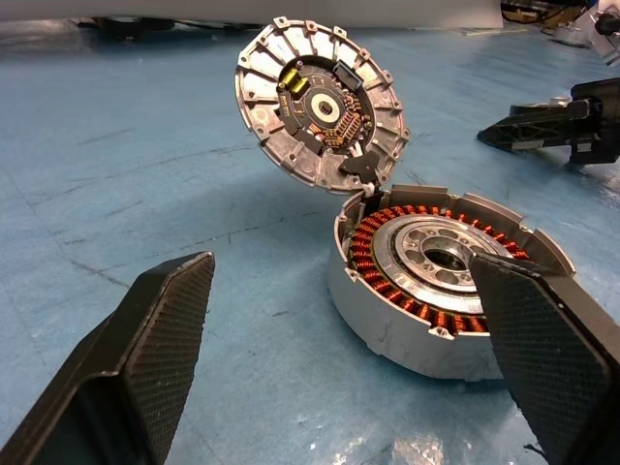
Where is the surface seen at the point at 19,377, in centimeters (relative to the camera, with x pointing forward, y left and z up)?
(11.7, 9.0, -4.4)

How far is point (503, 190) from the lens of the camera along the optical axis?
25.6 centimetres

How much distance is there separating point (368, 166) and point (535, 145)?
19.5 centimetres

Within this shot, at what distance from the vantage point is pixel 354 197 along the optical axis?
166 mm

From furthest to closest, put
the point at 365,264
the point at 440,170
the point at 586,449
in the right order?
the point at 440,170
the point at 365,264
the point at 586,449

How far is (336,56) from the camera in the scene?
187 millimetres

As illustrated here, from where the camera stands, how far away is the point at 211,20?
0.52 meters

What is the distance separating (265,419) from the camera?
0.379 ft

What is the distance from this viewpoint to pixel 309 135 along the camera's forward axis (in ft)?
0.57

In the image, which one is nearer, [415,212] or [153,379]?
[153,379]

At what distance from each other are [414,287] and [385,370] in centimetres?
3.1

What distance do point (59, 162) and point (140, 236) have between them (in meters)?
0.09

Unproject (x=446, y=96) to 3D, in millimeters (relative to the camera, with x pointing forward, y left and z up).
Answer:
(419, -151, 156)

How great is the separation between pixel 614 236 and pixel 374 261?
0.573 feet

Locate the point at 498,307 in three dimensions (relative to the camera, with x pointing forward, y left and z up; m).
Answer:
(0.092, -0.046, -0.017)

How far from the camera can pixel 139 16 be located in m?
0.46

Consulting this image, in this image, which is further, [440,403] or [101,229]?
[101,229]

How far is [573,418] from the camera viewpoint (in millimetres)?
65

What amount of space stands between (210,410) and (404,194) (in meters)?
0.12

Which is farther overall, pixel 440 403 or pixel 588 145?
pixel 588 145

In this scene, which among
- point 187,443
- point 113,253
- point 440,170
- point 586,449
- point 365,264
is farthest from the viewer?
point 440,170

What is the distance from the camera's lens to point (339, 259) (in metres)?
0.14
